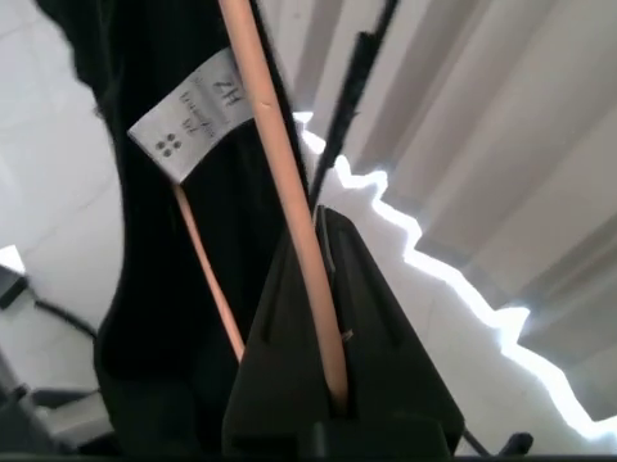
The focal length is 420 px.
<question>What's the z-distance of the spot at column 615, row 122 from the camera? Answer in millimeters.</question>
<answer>~834 millimeters.</answer>
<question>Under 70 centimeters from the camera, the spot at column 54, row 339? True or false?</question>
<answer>False.</answer>
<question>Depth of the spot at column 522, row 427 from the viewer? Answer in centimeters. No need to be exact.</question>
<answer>~106 centimeters.</answer>
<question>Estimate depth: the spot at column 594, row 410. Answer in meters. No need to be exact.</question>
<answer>~1.09 meters.</answer>
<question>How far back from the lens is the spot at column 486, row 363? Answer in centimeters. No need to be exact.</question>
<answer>~115 centimeters.</answer>
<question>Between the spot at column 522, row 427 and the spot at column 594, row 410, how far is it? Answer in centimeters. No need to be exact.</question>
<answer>~19 centimeters.</answer>
